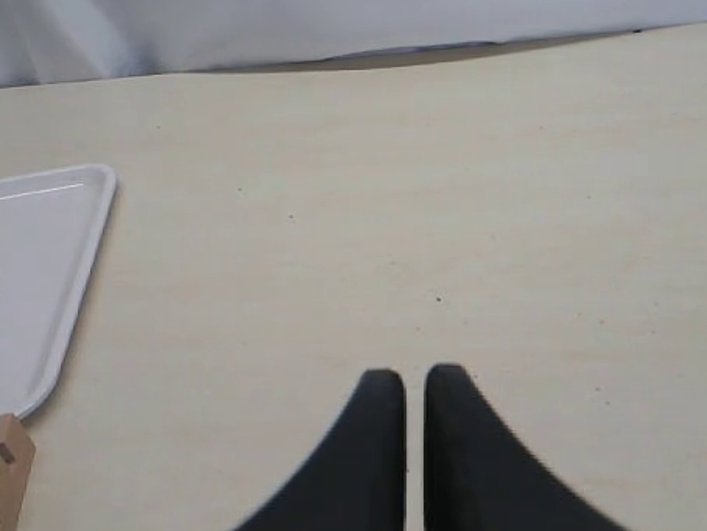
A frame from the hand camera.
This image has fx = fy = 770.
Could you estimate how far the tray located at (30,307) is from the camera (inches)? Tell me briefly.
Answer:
17.7 inches, roughly.
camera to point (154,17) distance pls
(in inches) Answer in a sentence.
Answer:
The camera is 26.3 inches from point (154,17).
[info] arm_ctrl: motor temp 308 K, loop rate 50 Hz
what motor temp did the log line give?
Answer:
the log gives a motor temp of 308 K.
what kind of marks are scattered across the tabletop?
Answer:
small dark specks
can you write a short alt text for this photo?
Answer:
a gripper's dark fingers reach over a mostly bare, pale wooden surface.
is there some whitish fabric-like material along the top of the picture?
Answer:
yes, a pale, wrinkled sheet of something runs along the top edge.
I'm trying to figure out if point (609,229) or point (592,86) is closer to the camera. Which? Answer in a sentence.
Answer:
Point (609,229) is in front.
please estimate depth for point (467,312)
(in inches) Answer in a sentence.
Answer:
It's 15.6 inches away.
